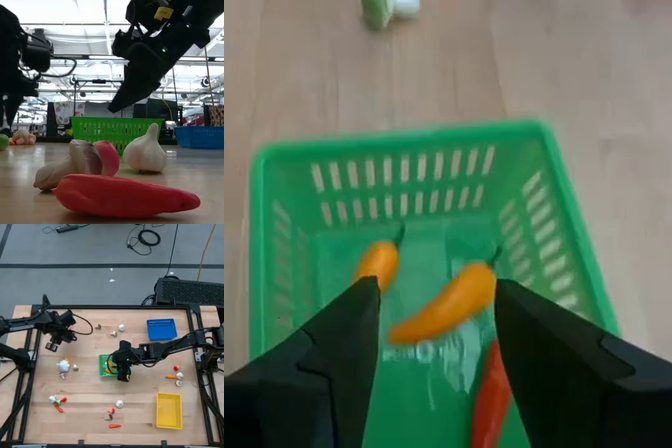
> Depth to the green basket near [412, 249], please. Answer in millimetres. Answer in JSON.
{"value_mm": 191}
> In the left-right direction, how far is the green basket near [412, 249] from the fingers? Answer in millimetres. Answer in JSON. Positive means right.
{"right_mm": -6}
